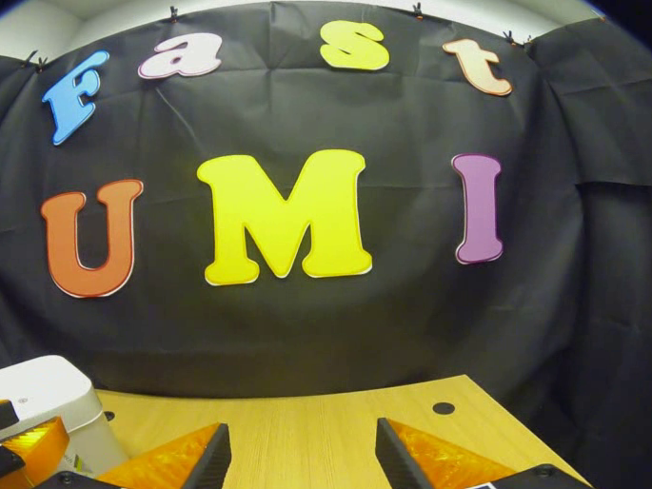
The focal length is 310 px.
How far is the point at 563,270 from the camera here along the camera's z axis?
0.755m

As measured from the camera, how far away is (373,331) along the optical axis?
0.678m

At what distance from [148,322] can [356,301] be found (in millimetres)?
483

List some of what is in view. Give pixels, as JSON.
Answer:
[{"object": "bin", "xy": [39, 396]}]

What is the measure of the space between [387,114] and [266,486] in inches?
36.65

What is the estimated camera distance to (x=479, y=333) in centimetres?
72.1

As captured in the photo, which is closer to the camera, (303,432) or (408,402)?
(303,432)

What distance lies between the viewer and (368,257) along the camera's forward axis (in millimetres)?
661

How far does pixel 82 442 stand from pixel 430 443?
38.0 centimetres

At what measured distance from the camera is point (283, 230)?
63.7 cm

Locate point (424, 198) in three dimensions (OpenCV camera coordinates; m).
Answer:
(0.231, -0.128, 0.690)

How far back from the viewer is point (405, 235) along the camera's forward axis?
0.676 m

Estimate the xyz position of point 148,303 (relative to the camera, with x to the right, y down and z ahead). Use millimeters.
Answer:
(-405, 138, 602)

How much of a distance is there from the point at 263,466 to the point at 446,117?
1005mm

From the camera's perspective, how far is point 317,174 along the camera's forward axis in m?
0.654

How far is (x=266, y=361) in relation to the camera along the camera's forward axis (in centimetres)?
64.9

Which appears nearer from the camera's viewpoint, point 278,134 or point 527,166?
point 278,134

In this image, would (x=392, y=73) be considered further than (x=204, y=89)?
Yes
